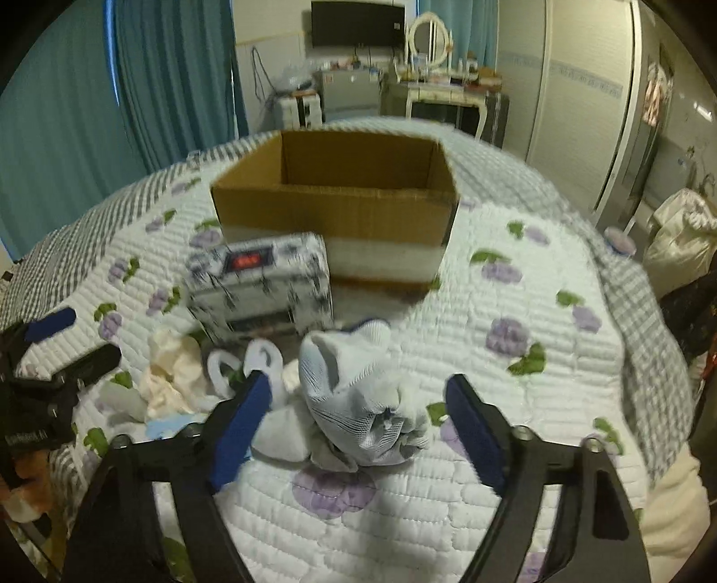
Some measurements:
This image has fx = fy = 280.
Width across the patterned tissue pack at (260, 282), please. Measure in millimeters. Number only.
71
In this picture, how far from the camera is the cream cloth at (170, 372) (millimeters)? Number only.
185
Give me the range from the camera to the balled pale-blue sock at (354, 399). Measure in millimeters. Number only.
122
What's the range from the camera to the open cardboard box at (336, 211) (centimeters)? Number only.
20.9
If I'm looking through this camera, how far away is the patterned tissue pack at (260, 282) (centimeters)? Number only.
18.2
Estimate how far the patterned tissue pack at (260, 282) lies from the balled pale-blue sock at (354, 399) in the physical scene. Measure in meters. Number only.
0.106
